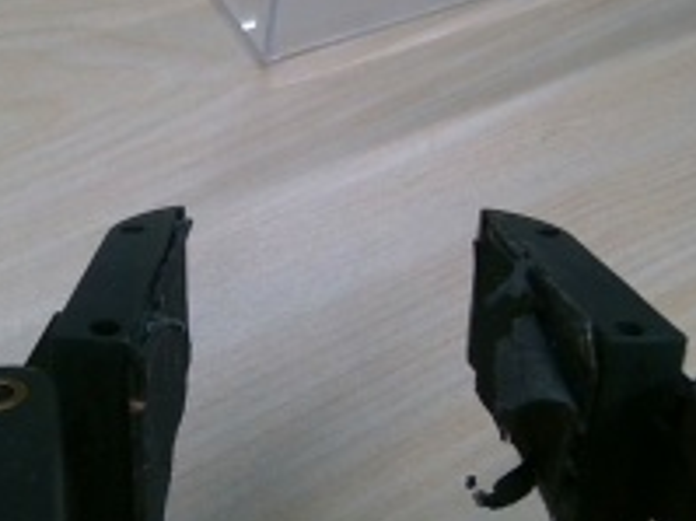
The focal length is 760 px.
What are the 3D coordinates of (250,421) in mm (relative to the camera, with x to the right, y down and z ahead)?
(-18, 28, 134)

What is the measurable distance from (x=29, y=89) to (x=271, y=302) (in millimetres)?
76

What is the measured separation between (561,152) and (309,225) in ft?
0.22

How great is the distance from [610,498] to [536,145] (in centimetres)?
11.8

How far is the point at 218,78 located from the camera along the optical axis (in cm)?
17.7

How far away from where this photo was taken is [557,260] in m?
0.09

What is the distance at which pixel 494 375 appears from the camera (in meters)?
0.10

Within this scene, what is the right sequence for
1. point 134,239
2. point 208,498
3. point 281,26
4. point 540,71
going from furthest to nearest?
point 540,71 → point 281,26 → point 208,498 → point 134,239

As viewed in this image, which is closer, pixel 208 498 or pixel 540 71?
pixel 208 498

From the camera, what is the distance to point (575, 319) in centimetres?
8.0

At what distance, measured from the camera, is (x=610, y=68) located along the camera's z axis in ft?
0.67

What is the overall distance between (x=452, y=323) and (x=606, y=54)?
99 millimetres

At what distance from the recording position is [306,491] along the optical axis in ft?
0.43

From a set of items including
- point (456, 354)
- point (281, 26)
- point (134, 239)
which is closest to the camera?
point (134, 239)

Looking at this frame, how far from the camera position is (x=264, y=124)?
172mm

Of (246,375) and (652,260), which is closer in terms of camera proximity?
(246,375)

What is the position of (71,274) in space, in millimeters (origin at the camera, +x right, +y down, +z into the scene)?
(-54, 3, 142)

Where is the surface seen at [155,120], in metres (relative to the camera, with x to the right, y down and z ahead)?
(-0.043, -0.032, 0.166)

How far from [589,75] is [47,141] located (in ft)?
0.45

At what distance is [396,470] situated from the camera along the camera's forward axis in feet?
0.44

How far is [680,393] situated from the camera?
76mm

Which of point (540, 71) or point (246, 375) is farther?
point (540, 71)
